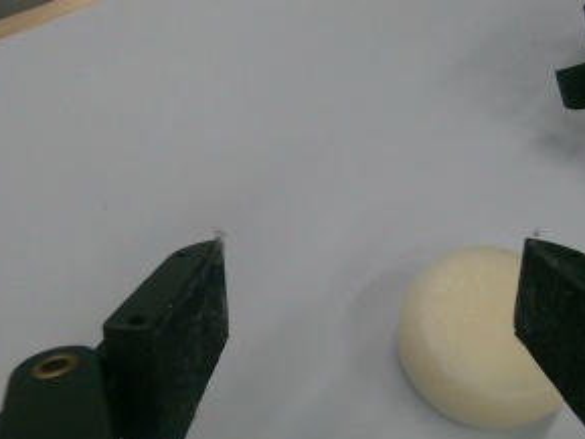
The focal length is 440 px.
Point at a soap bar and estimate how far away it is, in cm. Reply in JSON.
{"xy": [474, 338], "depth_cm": 15.2}
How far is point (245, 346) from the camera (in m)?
0.185
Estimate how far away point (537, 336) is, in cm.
9.2
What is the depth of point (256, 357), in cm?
18.2
